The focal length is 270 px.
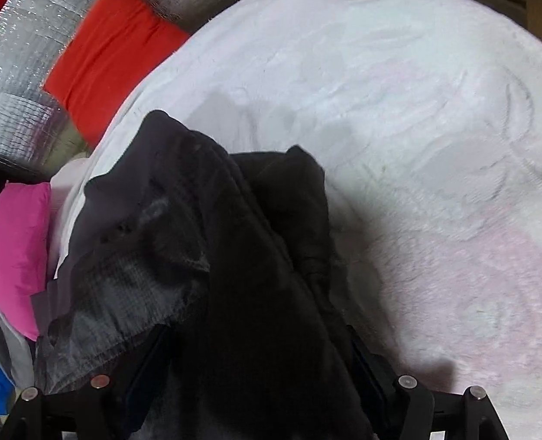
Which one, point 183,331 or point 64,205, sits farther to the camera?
point 64,205

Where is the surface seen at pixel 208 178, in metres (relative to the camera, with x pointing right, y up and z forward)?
(-0.030, 0.021, 0.129)

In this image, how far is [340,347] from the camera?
86mm

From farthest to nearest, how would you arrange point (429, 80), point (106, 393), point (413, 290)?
point (429, 80), point (413, 290), point (106, 393)

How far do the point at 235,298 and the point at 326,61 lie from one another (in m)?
0.192

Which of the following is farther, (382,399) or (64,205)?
(64,205)

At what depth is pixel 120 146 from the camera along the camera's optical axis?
0.369 metres

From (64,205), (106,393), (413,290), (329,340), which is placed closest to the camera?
(106,393)

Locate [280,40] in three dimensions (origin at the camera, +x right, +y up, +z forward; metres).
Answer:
(0.014, 0.191, 0.234)

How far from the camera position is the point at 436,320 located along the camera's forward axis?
0.092 meters

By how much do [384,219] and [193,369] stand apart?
11.0 cm

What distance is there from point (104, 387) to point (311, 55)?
25.5cm

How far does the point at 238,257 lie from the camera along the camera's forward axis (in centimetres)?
10.2

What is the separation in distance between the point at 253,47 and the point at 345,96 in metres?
0.163

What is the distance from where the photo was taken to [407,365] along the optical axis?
91 millimetres

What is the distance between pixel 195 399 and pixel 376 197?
0.406 ft

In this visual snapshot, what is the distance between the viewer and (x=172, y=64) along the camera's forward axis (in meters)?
0.403

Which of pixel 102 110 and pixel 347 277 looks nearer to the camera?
pixel 347 277

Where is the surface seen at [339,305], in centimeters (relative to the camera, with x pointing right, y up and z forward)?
(3.3, -4.0, 11.9)

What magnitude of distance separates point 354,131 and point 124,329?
17.0 cm

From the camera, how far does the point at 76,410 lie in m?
0.044

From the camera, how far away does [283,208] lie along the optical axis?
121mm

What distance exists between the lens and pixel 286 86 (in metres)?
0.199
